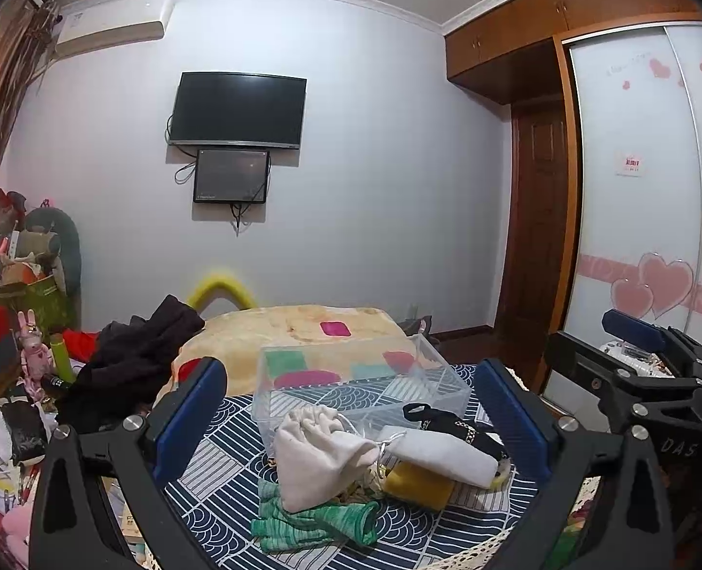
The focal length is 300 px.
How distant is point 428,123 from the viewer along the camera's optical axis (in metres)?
1.80

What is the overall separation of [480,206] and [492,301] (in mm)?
827

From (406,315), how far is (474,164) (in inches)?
49.78

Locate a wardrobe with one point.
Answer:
(642,180)

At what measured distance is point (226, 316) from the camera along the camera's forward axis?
965 millimetres

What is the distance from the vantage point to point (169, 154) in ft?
4.20

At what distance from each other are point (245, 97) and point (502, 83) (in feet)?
5.83

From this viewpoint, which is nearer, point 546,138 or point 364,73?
point 364,73

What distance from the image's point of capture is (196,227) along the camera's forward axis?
4.730ft

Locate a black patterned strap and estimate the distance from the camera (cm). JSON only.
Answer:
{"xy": [453, 423], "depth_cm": 26.6}

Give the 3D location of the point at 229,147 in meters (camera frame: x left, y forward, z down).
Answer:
(0.639, 1.352, -0.714)

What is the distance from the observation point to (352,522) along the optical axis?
0.653ft

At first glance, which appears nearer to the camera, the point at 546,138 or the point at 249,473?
the point at 249,473

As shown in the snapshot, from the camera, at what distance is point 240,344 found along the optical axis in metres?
0.70

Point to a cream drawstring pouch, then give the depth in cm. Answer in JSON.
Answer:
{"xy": [319, 457], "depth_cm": 22.8}

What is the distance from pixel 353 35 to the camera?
1.45 m

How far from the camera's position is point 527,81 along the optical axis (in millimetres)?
1468

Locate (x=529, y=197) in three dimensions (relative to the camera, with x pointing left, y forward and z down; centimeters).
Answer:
(-138.7, 194.1, -67.0)

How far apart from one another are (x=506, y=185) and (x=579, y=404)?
179.5 centimetres

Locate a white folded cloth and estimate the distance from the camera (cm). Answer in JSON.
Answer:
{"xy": [441, 454], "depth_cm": 20.6}

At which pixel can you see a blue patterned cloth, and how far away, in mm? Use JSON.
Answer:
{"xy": [234, 452], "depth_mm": 308}

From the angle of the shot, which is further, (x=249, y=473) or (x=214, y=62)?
(x=214, y=62)

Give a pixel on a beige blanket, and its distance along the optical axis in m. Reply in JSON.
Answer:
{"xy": [302, 331], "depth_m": 0.897}
